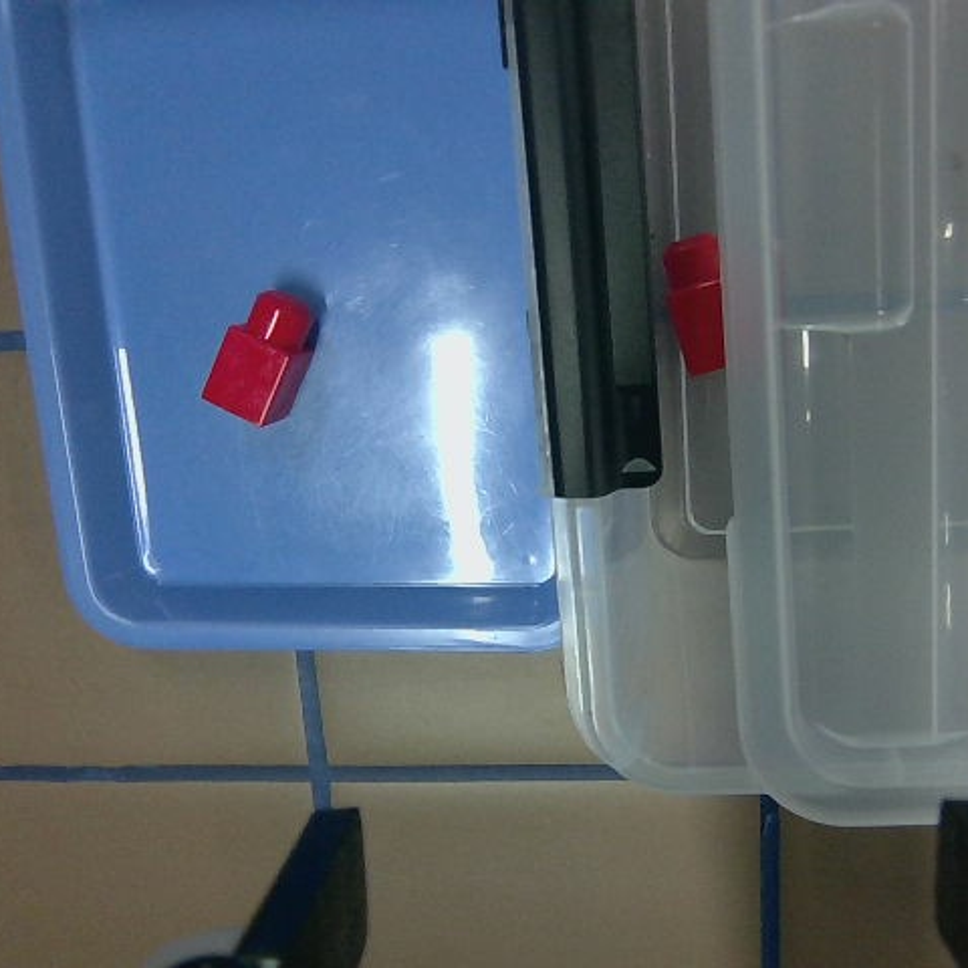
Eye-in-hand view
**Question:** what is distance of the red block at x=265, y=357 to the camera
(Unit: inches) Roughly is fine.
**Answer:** ~17 inches

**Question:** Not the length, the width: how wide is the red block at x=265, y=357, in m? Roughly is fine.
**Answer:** ~0.04 metres

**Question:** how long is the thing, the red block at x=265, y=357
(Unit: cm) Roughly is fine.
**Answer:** ~6 centimetres

